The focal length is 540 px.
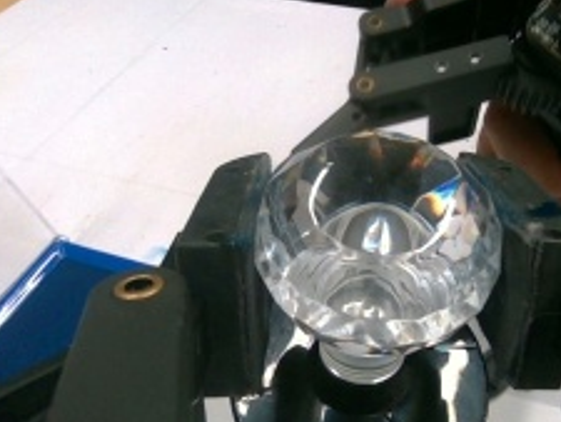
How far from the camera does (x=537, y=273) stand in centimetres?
7.4

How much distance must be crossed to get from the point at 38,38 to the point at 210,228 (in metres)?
0.455

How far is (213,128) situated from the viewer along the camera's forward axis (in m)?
0.375

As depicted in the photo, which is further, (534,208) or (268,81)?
(268,81)

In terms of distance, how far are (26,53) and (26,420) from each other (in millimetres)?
444

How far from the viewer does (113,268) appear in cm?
26.8

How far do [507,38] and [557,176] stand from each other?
0.047 m

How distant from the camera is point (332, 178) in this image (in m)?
0.090

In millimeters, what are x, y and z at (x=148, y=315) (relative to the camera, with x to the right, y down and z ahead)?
(-17, 14, 72)

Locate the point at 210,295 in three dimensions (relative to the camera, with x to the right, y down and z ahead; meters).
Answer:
(-0.010, 0.013, 0.081)

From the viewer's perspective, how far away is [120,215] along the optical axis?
12.41 inches

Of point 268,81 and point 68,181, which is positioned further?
point 268,81

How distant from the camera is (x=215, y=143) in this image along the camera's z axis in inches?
14.26

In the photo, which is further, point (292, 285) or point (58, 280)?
point (58, 280)

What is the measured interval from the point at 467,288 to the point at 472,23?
117 mm

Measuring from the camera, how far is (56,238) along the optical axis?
0.278 meters

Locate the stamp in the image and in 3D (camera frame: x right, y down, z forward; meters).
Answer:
[375, 255], at (0.014, 0.007, 0.080)

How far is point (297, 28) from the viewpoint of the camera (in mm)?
480
